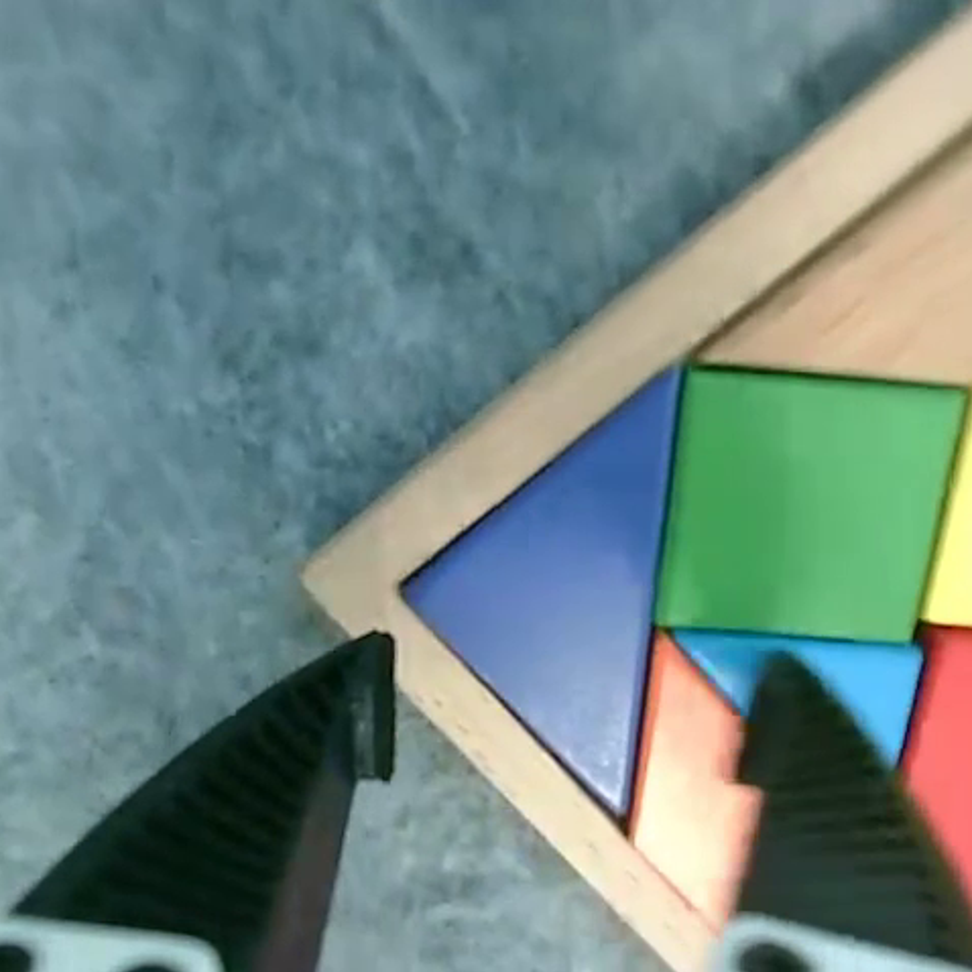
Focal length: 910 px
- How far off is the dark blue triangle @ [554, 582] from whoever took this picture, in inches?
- about 4.9 in
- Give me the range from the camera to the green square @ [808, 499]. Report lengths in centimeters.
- about 12.0 cm
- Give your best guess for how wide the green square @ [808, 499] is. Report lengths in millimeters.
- about 35 mm
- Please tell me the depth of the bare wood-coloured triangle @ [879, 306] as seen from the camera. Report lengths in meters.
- about 0.114 m
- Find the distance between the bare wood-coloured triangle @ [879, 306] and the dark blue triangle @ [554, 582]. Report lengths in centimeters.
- about 5.4 cm
